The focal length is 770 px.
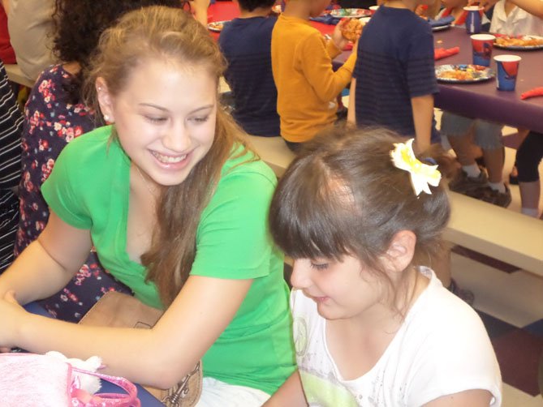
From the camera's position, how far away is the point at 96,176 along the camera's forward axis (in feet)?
5.37

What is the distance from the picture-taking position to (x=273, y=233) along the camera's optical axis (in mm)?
1267

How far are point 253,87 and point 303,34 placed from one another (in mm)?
516

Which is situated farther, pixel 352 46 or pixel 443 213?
pixel 352 46

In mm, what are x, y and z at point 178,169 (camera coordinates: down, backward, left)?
(-65, -1457, 175)

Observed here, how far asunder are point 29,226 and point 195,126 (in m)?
0.89

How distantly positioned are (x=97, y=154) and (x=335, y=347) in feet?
2.16

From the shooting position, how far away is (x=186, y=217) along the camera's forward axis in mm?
1482

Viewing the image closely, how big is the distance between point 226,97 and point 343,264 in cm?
294

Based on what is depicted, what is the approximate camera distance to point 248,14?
11.5ft

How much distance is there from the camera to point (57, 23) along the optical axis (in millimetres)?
2091

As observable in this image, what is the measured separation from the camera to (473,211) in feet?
8.61

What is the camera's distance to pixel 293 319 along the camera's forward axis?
4.84 ft

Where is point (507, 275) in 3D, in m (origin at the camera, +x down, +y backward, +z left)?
(0.30, -3.20, -0.98)

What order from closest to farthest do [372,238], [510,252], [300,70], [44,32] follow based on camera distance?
[372,238] < [510,252] < [300,70] < [44,32]

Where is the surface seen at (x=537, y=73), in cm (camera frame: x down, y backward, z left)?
(-47, -275, -95)

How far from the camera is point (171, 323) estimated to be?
1.35 meters

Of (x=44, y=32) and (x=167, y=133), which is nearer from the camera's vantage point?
(x=167, y=133)

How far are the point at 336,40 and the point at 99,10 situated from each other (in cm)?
148

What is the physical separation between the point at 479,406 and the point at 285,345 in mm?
590

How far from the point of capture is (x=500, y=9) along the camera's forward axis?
4.24 meters

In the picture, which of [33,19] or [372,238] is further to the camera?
[33,19]

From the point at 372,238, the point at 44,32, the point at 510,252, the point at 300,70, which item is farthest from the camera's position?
the point at 44,32
